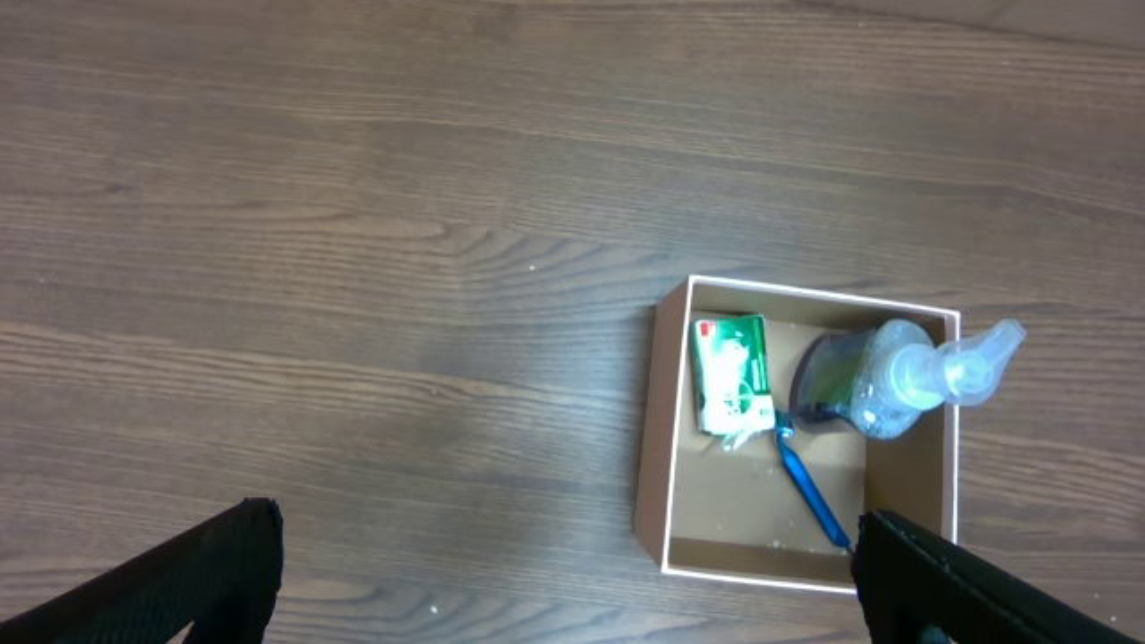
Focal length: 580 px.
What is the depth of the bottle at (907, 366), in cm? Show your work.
True size ~ 7.0 cm
Opposite edges: (907, 321), (907, 430)
Size in the image = 430 - 321 = 109 px
Distance from the camera = focal length * true size / size in the image = 580 * 7.0 / 109 = 37.2 cm
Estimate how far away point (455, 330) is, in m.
0.461
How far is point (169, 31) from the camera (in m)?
0.485
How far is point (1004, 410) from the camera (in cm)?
48.1
